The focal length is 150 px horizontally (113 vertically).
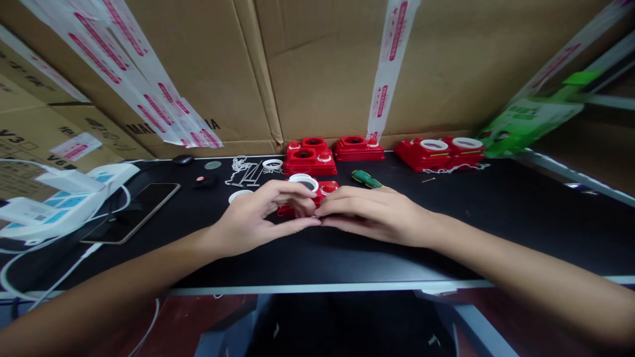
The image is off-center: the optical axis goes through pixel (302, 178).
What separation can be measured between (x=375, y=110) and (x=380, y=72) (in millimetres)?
91

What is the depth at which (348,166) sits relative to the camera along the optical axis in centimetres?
41.6

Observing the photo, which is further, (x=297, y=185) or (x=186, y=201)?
(x=186, y=201)

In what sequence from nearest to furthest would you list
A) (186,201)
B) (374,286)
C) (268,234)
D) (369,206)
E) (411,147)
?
(369,206)
(268,234)
(374,286)
(186,201)
(411,147)

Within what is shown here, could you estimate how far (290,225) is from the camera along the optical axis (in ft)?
0.56

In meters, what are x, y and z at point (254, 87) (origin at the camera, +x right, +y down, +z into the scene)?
(-0.099, -0.249, 0.320)

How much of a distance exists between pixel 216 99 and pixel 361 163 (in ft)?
1.31

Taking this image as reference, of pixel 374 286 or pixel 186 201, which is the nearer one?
pixel 374 286

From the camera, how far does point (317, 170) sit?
36.5 centimetres

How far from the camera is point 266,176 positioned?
0.39 meters

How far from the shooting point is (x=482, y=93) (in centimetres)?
34.0

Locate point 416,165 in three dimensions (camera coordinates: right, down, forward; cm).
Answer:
(27.5, -4.0, 37.3)

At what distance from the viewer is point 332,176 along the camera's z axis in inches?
15.08

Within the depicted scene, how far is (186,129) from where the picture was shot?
0.40 m

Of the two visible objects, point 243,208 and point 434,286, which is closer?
point 243,208

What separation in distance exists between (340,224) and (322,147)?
0.27m

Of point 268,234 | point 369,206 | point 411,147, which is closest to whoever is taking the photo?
point 369,206

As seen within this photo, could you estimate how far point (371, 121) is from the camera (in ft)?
1.28

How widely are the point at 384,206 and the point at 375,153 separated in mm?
310

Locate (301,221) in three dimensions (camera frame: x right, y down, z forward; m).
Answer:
(-0.001, 0.065, 0.175)

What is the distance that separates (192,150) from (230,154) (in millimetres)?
108

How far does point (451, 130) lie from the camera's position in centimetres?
41.5

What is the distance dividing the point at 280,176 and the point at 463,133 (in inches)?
20.29
